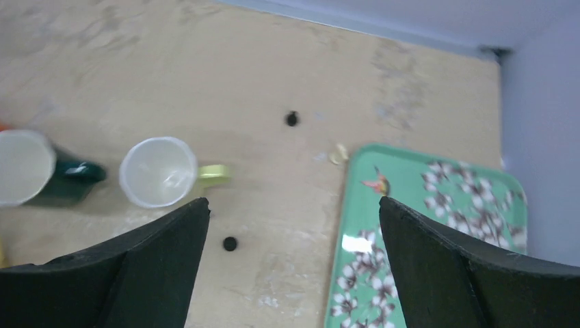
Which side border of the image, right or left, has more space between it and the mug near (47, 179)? right
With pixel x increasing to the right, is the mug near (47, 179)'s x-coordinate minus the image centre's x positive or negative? negative
